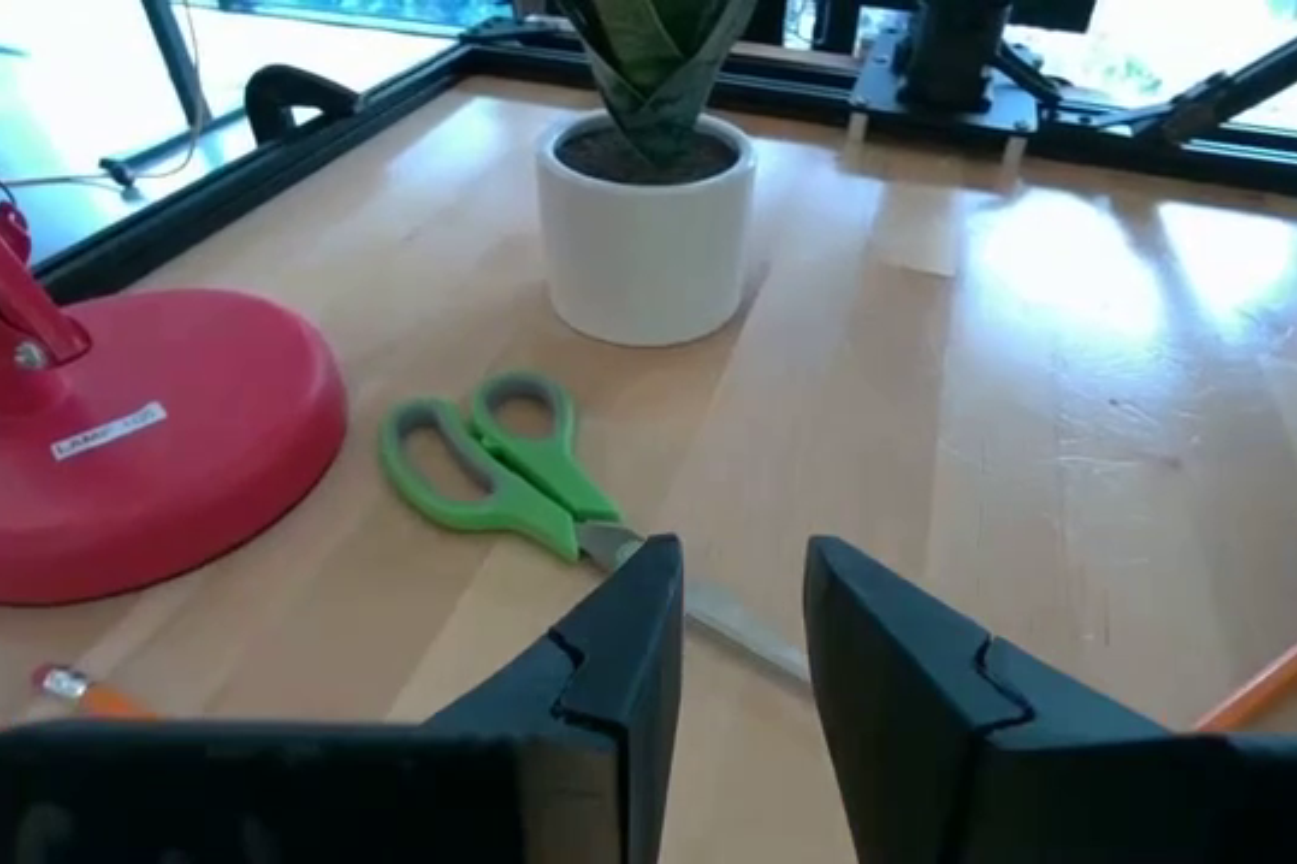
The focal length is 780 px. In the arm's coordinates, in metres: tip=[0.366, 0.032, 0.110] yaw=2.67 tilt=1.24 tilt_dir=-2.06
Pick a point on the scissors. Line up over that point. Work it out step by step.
Scissors: pixel (501, 470)
Going straight down, the gripper lands: below the image
Gap right in the image ~ -0.067 m
Gap up in the image ~ 0.138 m
Image right, in the arm's axes = (cos(yaw), sin(yaw)) = (cos(2.67), sin(2.67)) = (-0.891, 0.454)
Image up, in the arm's axes = (-sin(yaw), cos(yaw)) = (-0.454, -0.891)
Move = gap right * image right + gap up * image up = -0.067 * (-0.891, 0.454) + 0.138 * (-0.454, -0.891) = (-0.003, -0.153) m
Target = tip + move = (0.366, 0.032) + (-0.003, -0.153) = (0.363, -0.121) m
Length of the move = sqrt((-0.003)**2 + (-0.153)**2) = 0.153 m
Lined up before the move (within 0.02 m)? 0.153 >= 0.02, so no
